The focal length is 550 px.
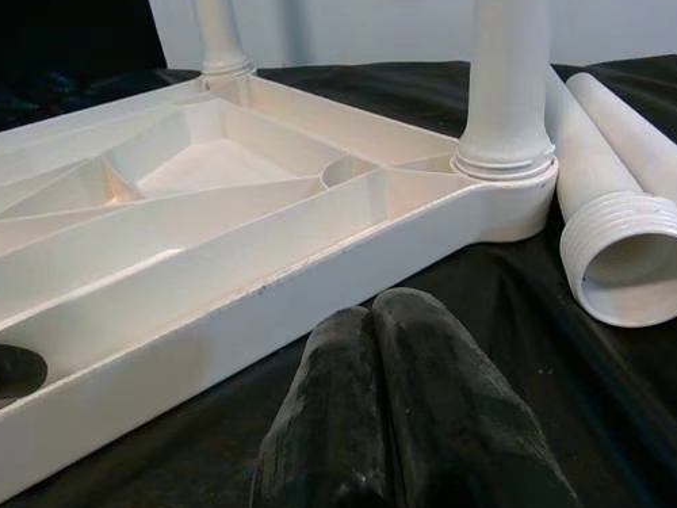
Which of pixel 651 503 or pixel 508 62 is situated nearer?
pixel 651 503

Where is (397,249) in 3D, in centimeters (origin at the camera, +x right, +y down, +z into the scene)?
(2.5, -0.2, 23.4)

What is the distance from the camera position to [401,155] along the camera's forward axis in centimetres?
31.7

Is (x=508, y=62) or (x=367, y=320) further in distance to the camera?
(x=508, y=62)

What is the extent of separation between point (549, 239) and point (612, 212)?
0.057m

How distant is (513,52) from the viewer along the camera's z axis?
0.230 metres

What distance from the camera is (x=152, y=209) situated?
0.921 feet

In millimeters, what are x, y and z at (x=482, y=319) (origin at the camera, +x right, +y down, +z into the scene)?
(58, 26, 221)

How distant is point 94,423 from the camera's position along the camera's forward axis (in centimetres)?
18.0

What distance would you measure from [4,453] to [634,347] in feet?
0.698

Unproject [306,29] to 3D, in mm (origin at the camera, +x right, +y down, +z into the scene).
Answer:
(-40, -283, 691)

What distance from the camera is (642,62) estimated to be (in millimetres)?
468

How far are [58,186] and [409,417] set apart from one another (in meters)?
0.328

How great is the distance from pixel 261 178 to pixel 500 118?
0.543 feet

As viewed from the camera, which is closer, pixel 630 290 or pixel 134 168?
pixel 630 290

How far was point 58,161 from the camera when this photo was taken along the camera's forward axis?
396 mm

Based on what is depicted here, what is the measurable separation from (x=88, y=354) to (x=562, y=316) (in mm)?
188

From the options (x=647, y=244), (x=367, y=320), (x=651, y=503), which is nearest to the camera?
(x=367, y=320)

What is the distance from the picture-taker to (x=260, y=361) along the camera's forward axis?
0.216 meters

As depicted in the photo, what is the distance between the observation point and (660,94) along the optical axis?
0.408 metres

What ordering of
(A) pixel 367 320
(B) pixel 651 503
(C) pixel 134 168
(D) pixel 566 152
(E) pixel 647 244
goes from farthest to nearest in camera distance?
(C) pixel 134 168, (D) pixel 566 152, (E) pixel 647 244, (B) pixel 651 503, (A) pixel 367 320

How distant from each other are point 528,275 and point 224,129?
28.6cm

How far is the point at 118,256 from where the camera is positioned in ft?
0.903
